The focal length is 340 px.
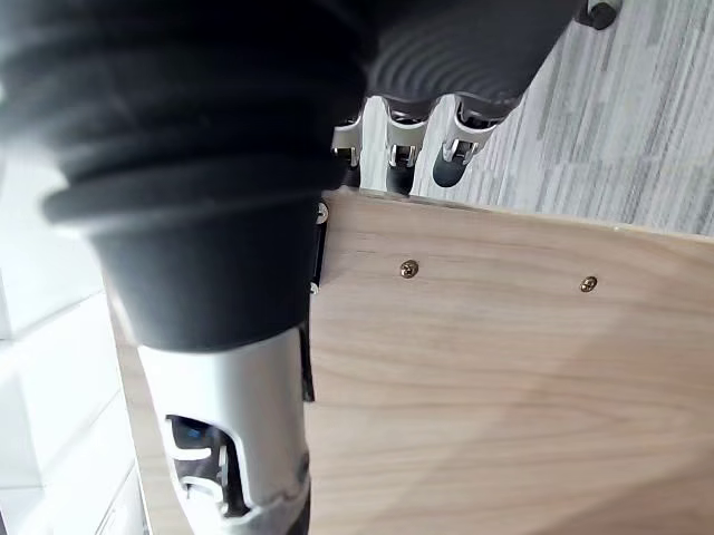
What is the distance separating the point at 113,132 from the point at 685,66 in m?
0.970

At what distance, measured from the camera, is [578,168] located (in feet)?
2.540

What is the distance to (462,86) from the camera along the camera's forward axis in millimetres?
83

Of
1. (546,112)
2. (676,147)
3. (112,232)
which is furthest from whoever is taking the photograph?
(546,112)

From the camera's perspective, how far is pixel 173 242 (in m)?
0.051

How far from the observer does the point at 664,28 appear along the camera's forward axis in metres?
0.618

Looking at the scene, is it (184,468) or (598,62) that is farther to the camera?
(598,62)

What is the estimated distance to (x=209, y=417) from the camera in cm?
6.1

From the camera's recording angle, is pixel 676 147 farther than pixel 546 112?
No

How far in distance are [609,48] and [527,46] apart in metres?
0.906

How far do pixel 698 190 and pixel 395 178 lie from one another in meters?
0.811

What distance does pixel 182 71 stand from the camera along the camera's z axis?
0.047 metres

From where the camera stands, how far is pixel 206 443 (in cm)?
6.3

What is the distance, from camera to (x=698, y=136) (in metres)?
0.634

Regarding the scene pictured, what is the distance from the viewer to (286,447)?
68 millimetres

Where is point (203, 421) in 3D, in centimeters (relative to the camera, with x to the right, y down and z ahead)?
(-2.7, 2.6, 6.2)

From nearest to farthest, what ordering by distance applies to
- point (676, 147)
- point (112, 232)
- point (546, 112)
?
point (112, 232), point (676, 147), point (546, 112)

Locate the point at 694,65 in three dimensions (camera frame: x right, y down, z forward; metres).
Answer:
(0.658, -0.412, 0.607)

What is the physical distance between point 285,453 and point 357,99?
7.2cm

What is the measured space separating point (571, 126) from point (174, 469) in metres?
0.968

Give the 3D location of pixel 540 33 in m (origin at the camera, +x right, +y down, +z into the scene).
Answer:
(0.038, -0.049, 0.065)

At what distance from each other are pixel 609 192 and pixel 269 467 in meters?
0.939

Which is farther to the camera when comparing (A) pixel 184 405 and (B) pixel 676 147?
(B) pixel 676 147
